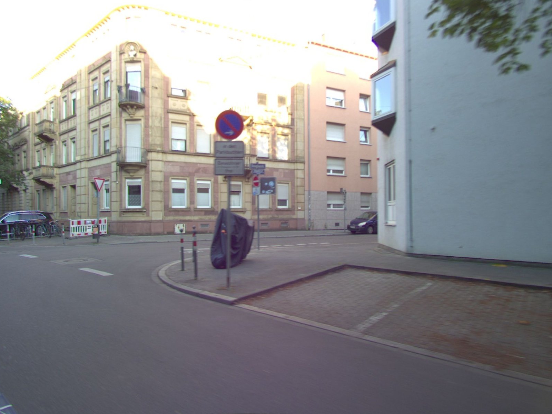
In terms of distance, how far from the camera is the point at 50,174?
26.6m

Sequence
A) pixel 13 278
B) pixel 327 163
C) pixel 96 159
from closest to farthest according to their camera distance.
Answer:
pixel 13 278, pixel 96 159, pixel 327 163

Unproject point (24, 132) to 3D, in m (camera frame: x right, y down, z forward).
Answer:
(-24.51, -7.09, 31.83)

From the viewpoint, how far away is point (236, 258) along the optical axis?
29.5ft

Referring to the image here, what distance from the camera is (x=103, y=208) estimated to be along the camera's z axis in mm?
22243

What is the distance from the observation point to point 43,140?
2764 cm

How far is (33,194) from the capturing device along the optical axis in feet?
100

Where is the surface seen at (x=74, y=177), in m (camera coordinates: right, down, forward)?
(-15.10, -2.18, 24.80)

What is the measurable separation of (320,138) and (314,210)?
5.47 metres

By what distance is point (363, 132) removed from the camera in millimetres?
31638

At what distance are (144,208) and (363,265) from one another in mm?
15695

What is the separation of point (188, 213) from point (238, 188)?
13.0 feet

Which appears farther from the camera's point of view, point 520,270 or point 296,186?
point 296,186

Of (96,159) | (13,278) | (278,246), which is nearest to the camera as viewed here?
(13,278)

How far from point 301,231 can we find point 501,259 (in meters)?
17.4

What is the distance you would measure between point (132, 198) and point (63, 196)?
6891 mm

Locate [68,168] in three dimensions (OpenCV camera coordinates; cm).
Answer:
(-1614, -289, 2560)

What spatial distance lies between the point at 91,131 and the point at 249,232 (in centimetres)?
1897

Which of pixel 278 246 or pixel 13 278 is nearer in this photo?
pixel 13 278

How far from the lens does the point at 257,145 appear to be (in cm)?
2480

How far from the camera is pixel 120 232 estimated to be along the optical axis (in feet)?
66.9

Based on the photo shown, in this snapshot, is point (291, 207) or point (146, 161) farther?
point (291, 207)

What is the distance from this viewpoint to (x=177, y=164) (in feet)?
71.1
